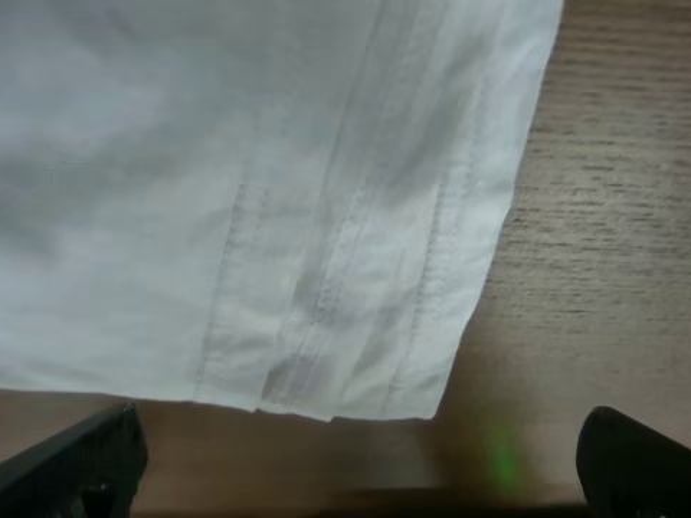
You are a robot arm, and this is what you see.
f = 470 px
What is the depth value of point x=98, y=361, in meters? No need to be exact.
roughly 0.16 m

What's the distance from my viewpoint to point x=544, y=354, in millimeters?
roughly 165 mm

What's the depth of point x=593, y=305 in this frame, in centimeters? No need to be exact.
roughly 15 cm

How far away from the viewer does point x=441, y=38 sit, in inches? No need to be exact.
roughly 4 in

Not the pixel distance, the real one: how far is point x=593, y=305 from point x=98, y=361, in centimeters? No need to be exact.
roughly 17 cm

